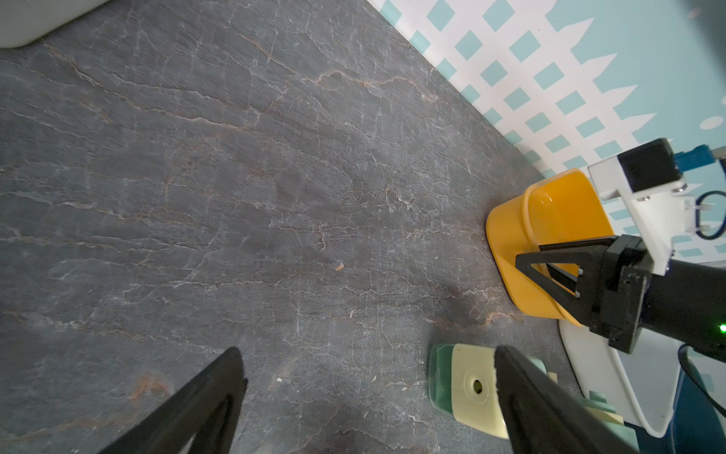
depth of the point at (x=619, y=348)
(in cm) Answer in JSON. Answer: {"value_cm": 20.3}
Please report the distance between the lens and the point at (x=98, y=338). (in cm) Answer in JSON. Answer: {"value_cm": 14.2}
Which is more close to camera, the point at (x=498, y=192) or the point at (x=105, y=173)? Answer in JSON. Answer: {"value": "point at (x=105, y=173)"}
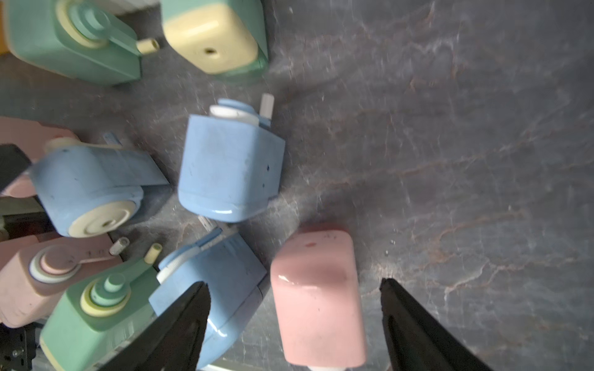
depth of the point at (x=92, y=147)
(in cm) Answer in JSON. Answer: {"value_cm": 18.7}
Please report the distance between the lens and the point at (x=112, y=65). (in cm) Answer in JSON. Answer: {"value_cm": 21.6}
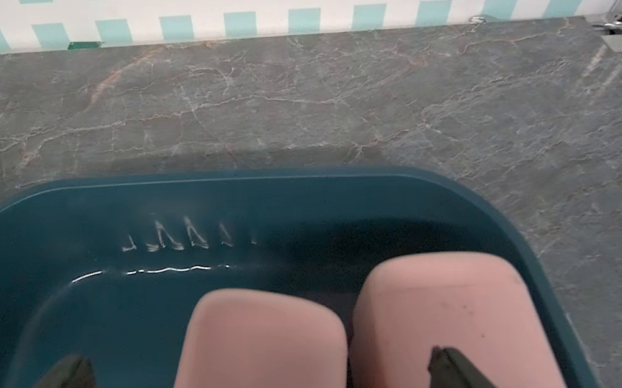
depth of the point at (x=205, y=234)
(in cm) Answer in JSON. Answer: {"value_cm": 22.1}
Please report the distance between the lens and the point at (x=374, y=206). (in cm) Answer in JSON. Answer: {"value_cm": 21.5}
